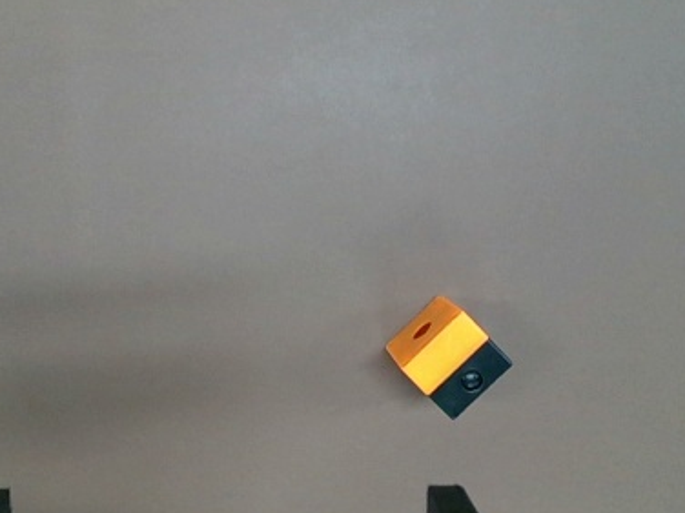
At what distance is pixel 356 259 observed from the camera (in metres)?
0.65

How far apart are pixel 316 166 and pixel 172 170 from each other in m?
0.13

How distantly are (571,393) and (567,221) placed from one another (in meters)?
0.17

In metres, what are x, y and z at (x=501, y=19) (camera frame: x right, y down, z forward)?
(0.140, -0.211, 0.637)

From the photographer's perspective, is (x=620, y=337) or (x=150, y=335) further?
(x=620, y=337)

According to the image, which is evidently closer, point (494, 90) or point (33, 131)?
point (33, 131)

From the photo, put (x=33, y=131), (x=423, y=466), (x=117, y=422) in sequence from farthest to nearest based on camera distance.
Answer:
1. (x=423, y=466)
2. (x=117, y=422)
3. (x=33, y=131)

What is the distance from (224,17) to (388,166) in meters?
0.20

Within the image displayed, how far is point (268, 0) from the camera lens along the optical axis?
60.8 centimetres

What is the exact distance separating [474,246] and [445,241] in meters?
0.03

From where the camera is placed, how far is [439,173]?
65.0 cm

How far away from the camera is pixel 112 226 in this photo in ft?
2.02

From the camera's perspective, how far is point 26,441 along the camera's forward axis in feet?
2.08

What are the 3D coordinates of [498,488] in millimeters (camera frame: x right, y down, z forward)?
(148, 224, 702)

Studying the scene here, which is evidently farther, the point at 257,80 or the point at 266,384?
the point at 266,384

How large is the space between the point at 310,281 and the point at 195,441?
186mm

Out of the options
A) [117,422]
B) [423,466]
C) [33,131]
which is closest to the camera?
[33,131]

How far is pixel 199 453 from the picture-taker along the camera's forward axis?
658mm

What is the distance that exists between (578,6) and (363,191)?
0.826 feet

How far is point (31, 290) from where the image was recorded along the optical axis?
0.61m

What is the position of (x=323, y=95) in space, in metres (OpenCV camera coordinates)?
(-0.018, -0.143, 0.626)

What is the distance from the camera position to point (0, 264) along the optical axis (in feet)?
2.00

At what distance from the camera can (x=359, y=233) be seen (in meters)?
0.65
